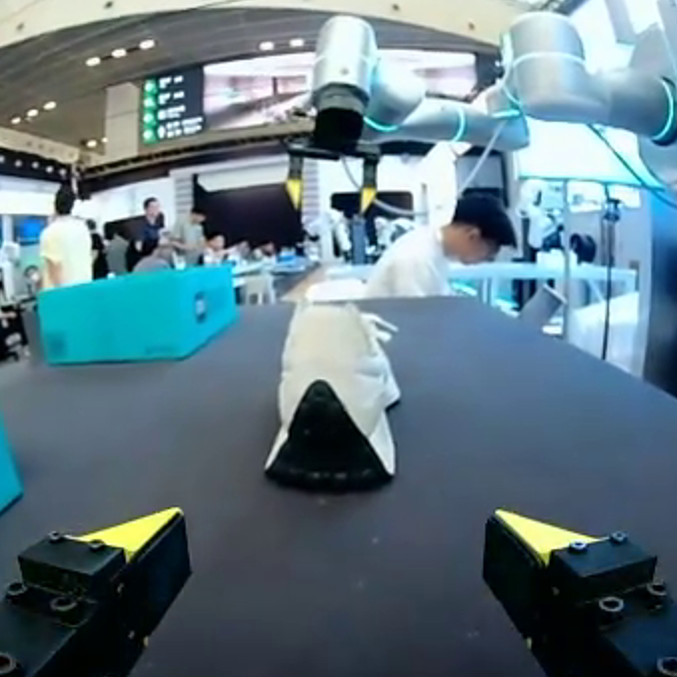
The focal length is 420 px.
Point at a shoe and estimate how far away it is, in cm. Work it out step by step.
Position in the image: (332, 446)
Edges: (329, 489), (338, 304)
Apparent size = sqrt((338 - 329)**2 + (489 - 304)**2) = 185 px
Real size ~ 12.4 cm
Depth = focal length * real size / apparent size = 420 * 12.4 / 185 = 28.2 cm
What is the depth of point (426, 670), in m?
0.137
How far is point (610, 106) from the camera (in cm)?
46.5
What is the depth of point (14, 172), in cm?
531.7
